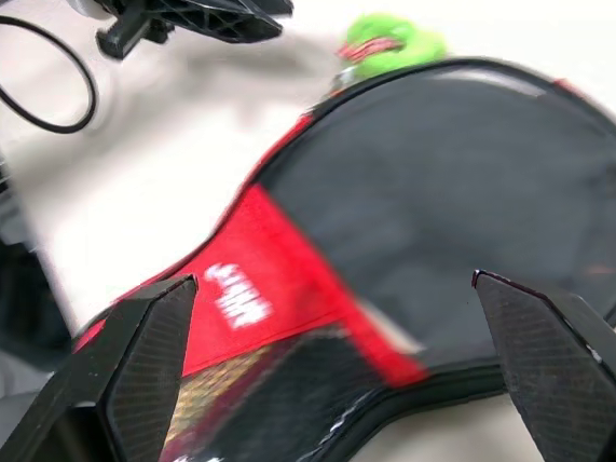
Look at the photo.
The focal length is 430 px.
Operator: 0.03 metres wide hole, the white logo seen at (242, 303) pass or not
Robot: Yes.
